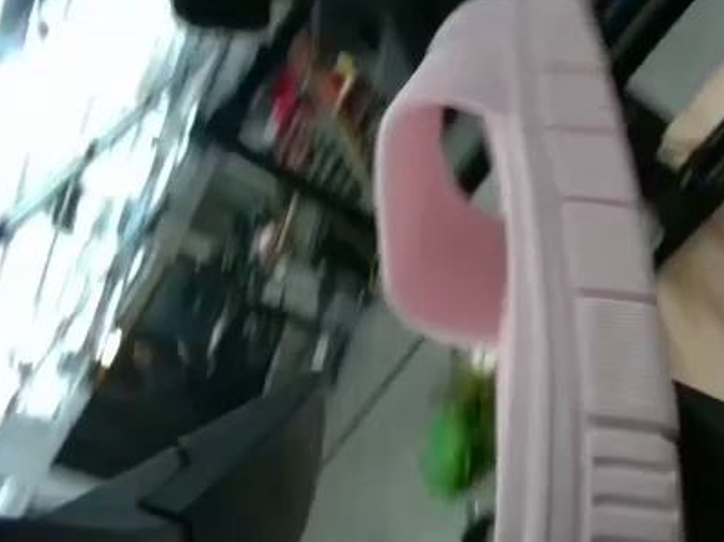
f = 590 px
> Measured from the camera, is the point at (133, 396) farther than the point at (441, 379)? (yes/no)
Yes.
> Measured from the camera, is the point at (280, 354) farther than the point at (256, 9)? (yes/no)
Yes.
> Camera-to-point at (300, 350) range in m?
4.9 metres.
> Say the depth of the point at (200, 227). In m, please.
4.7 metres.
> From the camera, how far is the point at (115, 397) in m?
4.6 metres.
